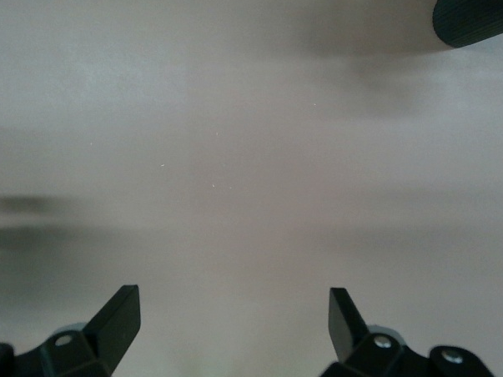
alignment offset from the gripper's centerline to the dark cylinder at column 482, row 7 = 284 mm right, then 239 mm up
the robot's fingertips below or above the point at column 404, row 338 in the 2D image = above
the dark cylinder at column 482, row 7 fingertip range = 448 mm
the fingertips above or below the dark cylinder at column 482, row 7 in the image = below
